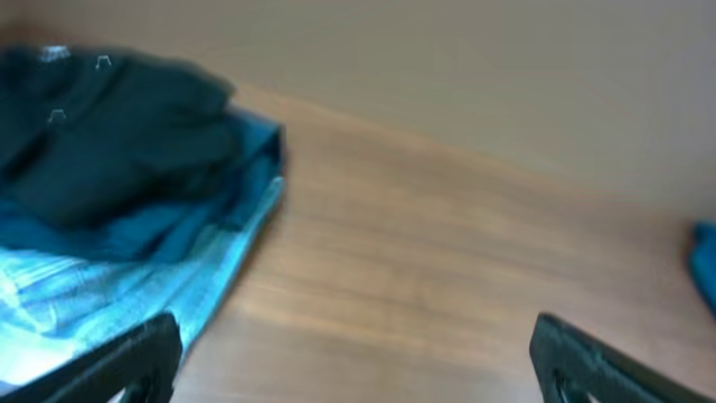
Need depth of the spot at (476, 194) from the camera.
[A] 58.4 cm
[B] 114.7 cm
Answer: [A]
Could you estimate how far the spot at (36, 384) is from the camera?
[A] 6.0 cm
[B] 11.7 cm
Answer: [A]
What's the z-distance of the spot at (614, 131) from the camera?
[A] 59.4 cm
[B] 17.3 cm
[C] 32.0 cm
Answer: [A]
Which is at less depth: the spot at (156, 266) or the spot at (371, 328)?
[A] the spot at (156, 266)
[B] the spot at (371, 328)
Answer: [A]
Quick one: depth of the spot at (542, 167)?
[A] 67.0 cm
[B] 43.8 cm
[C] 28.7 cm
Answer: [A]
Depth reading at the spot at (248, 237)?
[A] 59.8 cm
[B] 38.5 cm
[C] 93.1 cm
[D] 24.7 cm
Answer: [B]
In three-dimensional space, how far apart are the spot at (36, 384) and the spot at (614, 131)?
[A] 44.6 cm
[B] 27.2 cm
[C] 73.1 cm
Answer: [C]
What distance is there between the spot at (542, 167) and the spot at (248, 237)?
[A] 54.8 cm
[B] 81.0 cm
Answer: [A]
